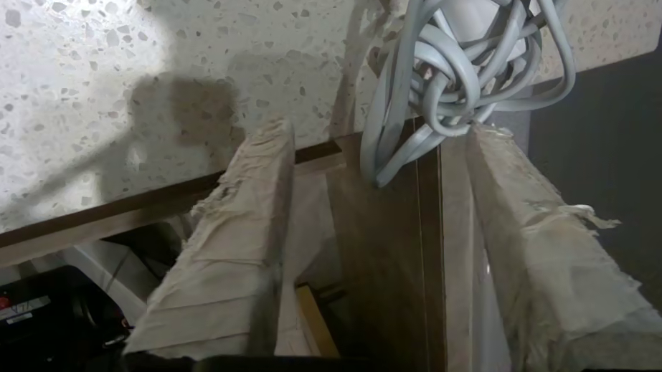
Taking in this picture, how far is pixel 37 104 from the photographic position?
0.496 ft

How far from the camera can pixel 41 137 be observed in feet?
0.51

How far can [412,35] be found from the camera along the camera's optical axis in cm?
15.2

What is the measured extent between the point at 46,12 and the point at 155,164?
6.0cm

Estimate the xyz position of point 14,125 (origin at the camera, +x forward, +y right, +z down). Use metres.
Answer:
(0.152, -0.103, -0.020)

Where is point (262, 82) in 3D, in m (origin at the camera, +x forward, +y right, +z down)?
(0.176, -0.026, -0.040)

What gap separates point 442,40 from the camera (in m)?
0.16

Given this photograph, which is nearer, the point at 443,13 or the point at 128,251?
the point at 443,13

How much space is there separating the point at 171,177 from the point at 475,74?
0.12 metres

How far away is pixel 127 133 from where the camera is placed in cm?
16.6

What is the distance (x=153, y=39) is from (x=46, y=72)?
0.03m

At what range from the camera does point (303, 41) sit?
0.573 ft

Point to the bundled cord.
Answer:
(465,47)

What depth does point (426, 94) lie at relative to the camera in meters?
0.18

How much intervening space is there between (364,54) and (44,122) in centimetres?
11.8

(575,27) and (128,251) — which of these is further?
(128,251)

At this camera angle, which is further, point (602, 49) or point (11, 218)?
point (602, 49)

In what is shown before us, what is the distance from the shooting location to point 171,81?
6.43 inches
